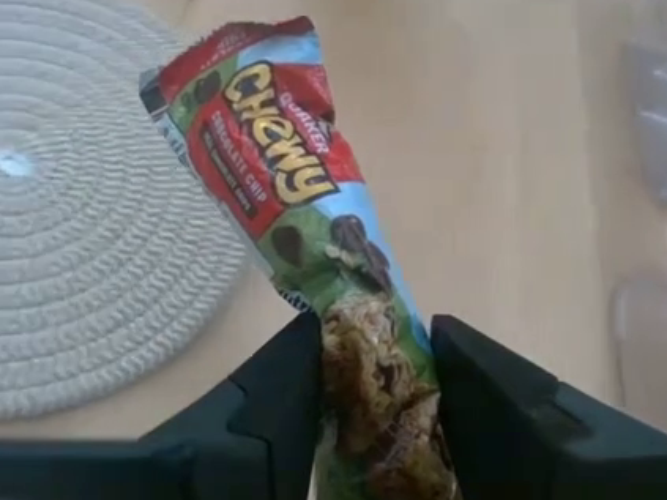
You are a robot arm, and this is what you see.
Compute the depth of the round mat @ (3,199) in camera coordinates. 7.7 inches
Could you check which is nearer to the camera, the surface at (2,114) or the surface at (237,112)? the surface at (237,112)
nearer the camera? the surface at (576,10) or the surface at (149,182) the surface at (149,182)
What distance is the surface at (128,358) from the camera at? 7.4 inches
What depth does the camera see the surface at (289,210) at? 3.8 inches
